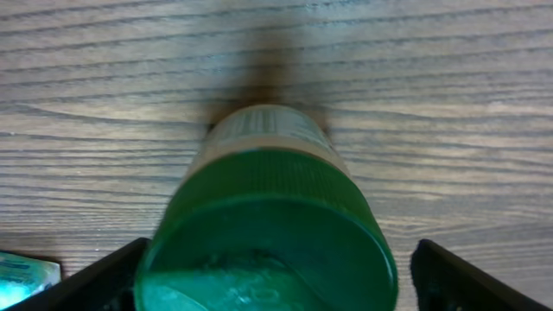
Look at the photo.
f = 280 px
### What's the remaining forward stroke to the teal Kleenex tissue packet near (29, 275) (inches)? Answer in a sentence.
Projected onto the approach axis, the distance from the fingertips to the teal Kleenex tissue packet near (29, 275) comes to 1.5 in.

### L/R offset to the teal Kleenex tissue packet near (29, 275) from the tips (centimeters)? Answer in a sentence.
With respect to the gripper tips, the lateral displacement of the teal Kleenex tissue packet near (29, 275) is 13.7 cm left.

